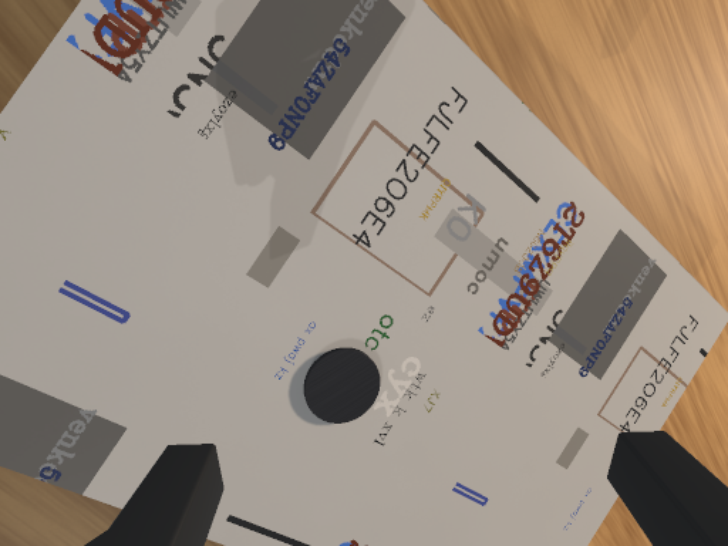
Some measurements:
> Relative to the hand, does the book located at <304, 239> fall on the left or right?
Going by the photo, left.
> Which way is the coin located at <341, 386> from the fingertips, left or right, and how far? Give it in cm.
About 1.6 cm left, I think.
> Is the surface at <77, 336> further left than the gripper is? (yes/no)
yes
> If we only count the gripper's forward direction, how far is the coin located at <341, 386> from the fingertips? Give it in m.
Approx. 0.039 m.
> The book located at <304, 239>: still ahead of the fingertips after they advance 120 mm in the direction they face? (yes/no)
no
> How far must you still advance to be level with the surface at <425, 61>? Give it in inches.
Estimated 2.7 in.
